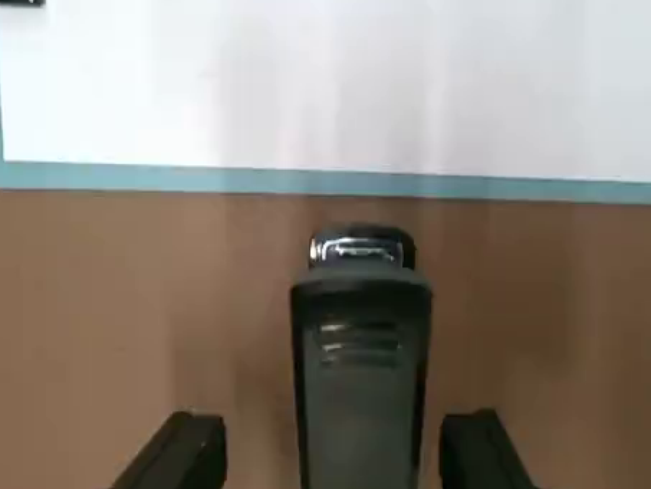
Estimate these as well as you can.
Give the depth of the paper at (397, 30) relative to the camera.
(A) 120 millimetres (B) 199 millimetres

B

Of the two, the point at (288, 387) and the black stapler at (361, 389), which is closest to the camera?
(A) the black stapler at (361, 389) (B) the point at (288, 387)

A

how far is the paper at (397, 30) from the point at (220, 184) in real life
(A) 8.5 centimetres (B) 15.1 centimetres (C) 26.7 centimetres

A

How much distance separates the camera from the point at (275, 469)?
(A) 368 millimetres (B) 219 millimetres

B

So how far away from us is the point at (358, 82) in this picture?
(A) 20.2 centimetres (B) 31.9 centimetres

A

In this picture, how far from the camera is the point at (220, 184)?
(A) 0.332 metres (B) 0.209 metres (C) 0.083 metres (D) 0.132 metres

B

